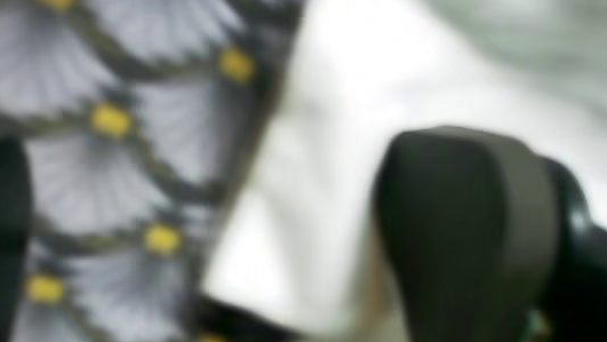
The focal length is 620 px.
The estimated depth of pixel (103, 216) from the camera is one hundred thirty-two millimetres.
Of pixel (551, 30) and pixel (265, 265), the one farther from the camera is pixel (551, 30).
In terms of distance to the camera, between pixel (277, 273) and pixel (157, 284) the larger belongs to pixel (157, 284).
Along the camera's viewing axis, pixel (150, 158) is one hundred thirty-two millimetres out.
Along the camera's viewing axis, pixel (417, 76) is one hundred eighteen millimetres out.
